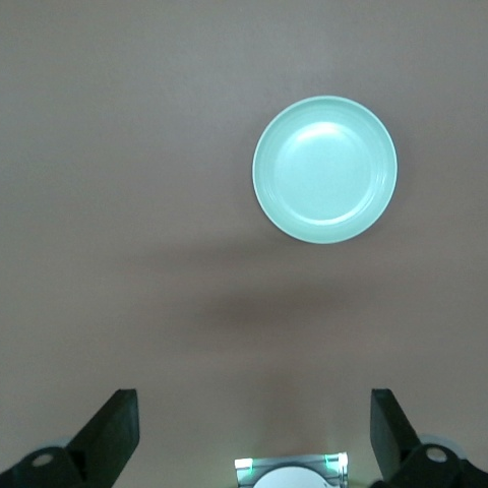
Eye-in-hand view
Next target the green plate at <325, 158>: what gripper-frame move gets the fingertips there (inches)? 2.9 to the right, 6.1 up, 15.8 forward
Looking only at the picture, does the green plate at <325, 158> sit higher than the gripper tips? yes
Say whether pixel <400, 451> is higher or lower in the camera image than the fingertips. lower
